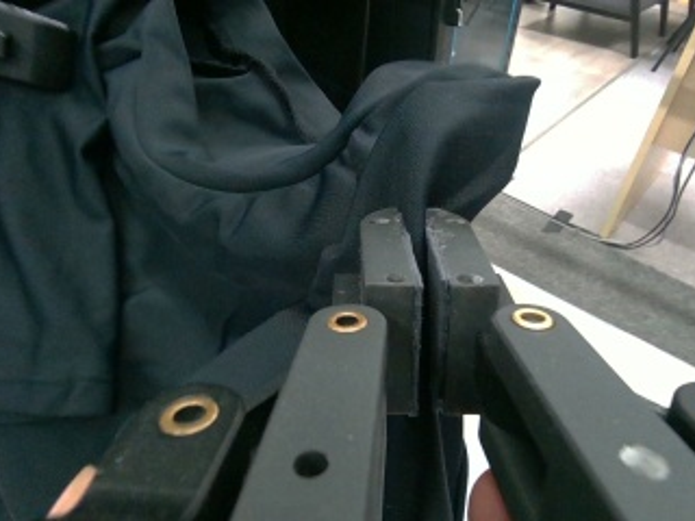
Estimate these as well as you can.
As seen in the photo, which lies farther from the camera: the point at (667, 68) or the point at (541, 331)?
That would be the point at (667, 68).
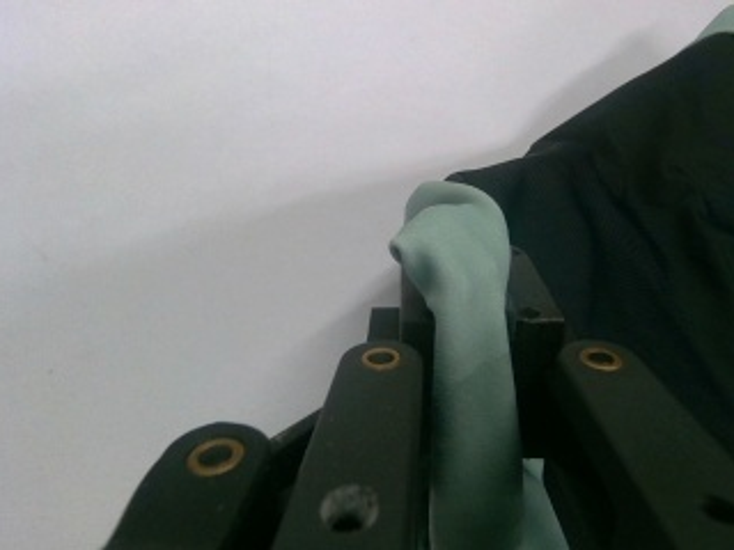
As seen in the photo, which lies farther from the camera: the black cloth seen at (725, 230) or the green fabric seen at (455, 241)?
That would be the black cloth.
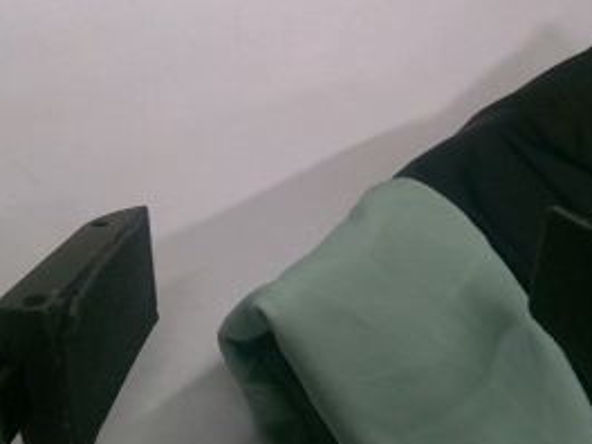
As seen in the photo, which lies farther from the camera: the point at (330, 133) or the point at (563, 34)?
That would be the point at (563, 34).
